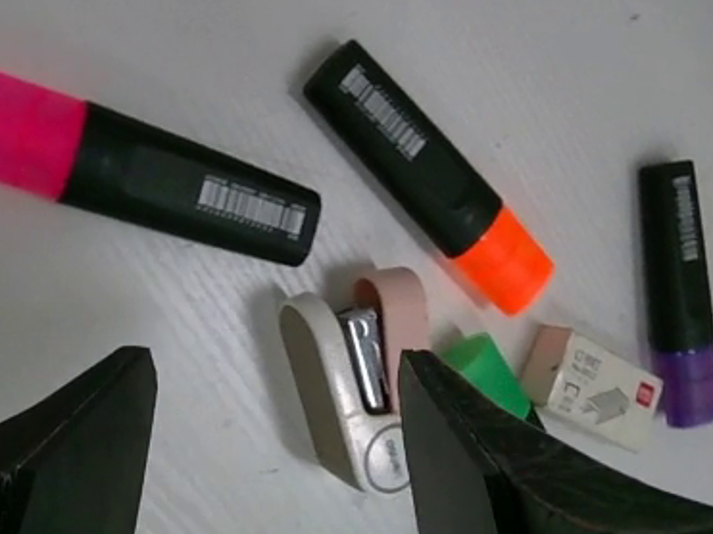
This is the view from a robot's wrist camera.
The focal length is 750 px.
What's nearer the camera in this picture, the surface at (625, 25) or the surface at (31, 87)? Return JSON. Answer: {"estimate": "surface at (31, 87)"}
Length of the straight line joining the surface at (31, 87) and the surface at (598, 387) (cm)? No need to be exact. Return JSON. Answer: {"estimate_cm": 21}
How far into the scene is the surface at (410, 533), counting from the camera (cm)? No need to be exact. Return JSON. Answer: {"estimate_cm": 26}
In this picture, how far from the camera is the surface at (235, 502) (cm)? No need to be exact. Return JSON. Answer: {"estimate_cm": 23}
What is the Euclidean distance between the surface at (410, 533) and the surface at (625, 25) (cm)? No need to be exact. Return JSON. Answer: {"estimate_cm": 20}
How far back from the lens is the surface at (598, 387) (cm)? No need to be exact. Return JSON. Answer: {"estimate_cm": 28}
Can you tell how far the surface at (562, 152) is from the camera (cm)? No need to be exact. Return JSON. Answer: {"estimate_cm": 28}
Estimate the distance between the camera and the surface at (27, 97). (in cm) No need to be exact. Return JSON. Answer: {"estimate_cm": 18}
